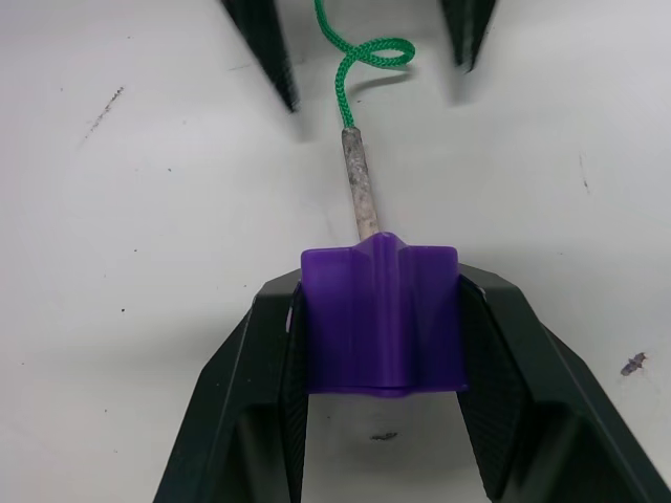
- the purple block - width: 3 centimeters
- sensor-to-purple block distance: 7 centimeters
